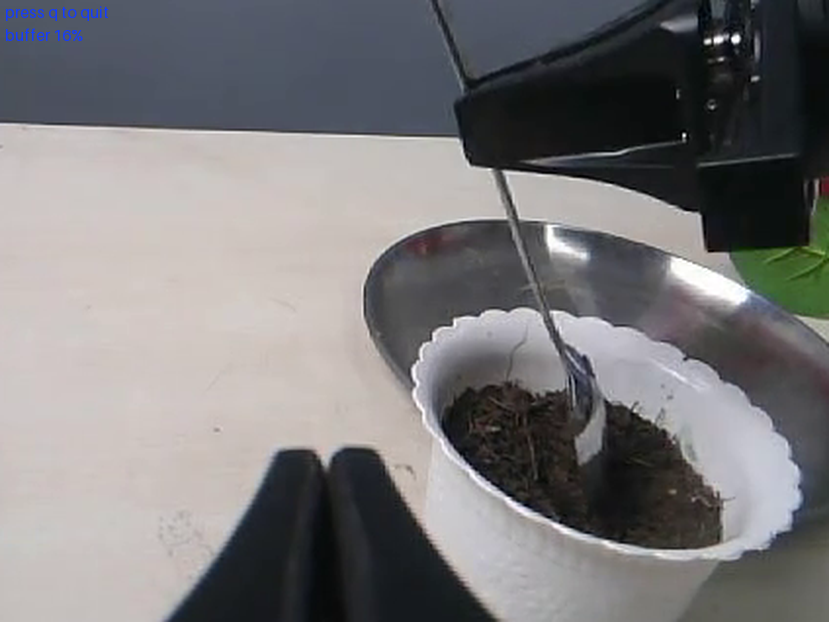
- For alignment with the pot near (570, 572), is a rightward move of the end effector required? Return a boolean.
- true
